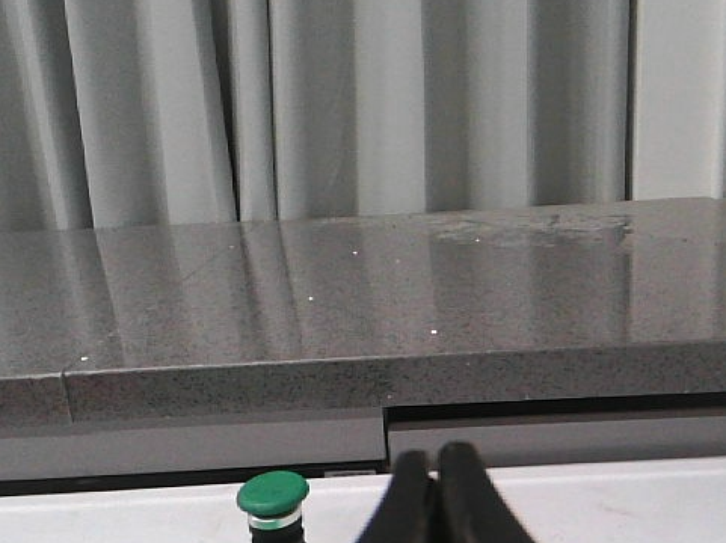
Looking at the image, how far left or right of the fingertips is the green button? -> The side-to-side move that centers the gripper on the green button is 3.4 inches to the left.
Find the gripper-frame vertical offset from the pointing axis to the green button. -> Looking through the wrist camera, the vertical separation between the gripper's forward line and the green button is 7.2 inches down.
Distance the end effector must still advance to come level with the green button? -> The forward distance from the fingertips along the gripper's axis to the green button is 9.1 inches.
